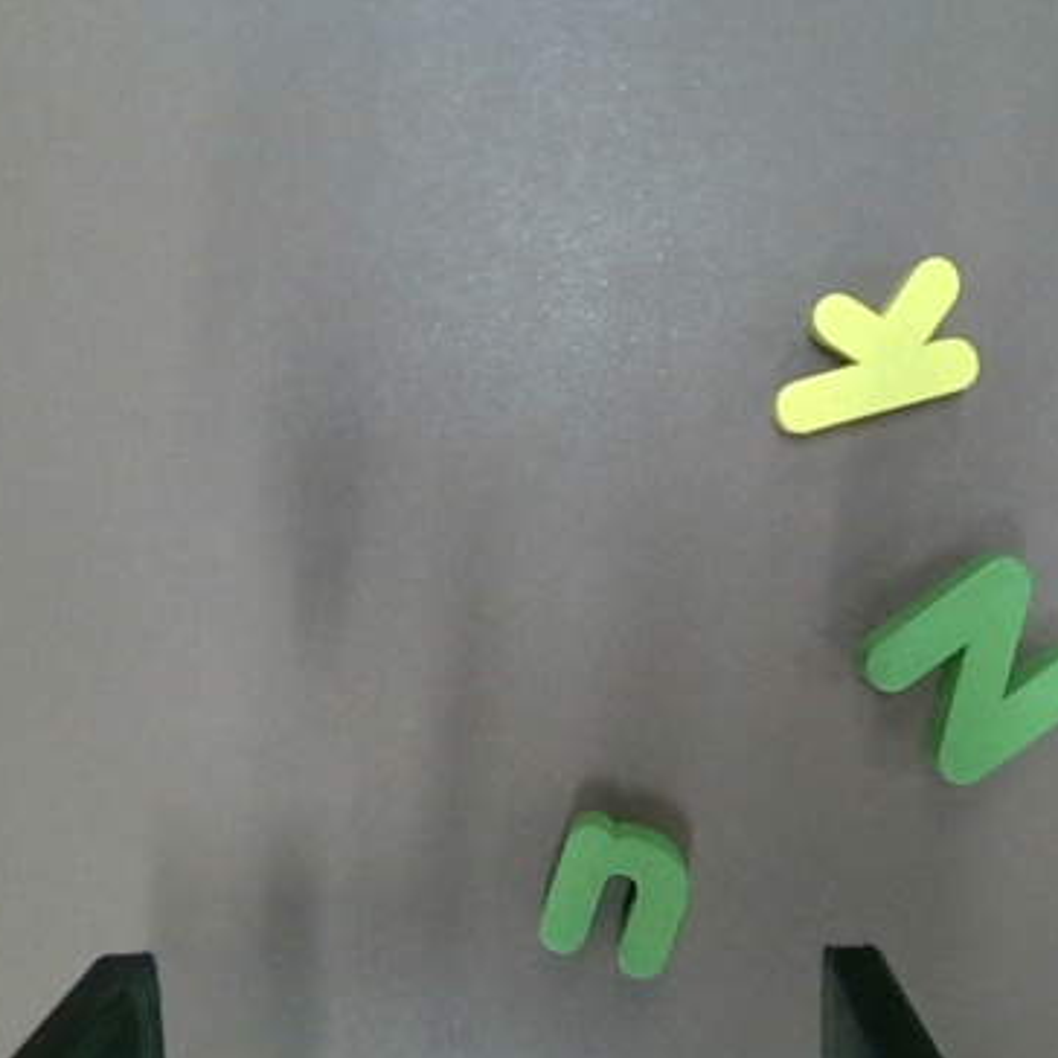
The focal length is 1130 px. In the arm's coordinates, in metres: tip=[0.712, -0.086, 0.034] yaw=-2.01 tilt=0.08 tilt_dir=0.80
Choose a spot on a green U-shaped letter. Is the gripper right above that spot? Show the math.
Green U-shaped letter: at (603, 847)
Where the gripper would land: (521, 871)
Gap right in the image ≈ 0.015 m
Gap up in the image ≈ 0.007 m
Image right, in the arm's axes = (cos(yaw), sin(yaw)) = (cos(-2.01), sin(-2.01)) = (-0.425, -0.905)
Image up, in the arm's axes = (-sin(yaw), cos(yaw)) = (0.905, -0.425)
Move = gap right × image right + gap up × image up = 0.015 × (-0.425, -0.905) + 0.007 × (0.905, -0.425) = (0.000, -0.017) m
New position = tip + move = (0.712, -0.086) + (0.000, -0.017) = (0.712, -0.103) m
Length of the move = √(0.000² + (-0.017)²) = 0.017 m
Lined up (within 0.02 m)? 0.017 < 0.02, so yes
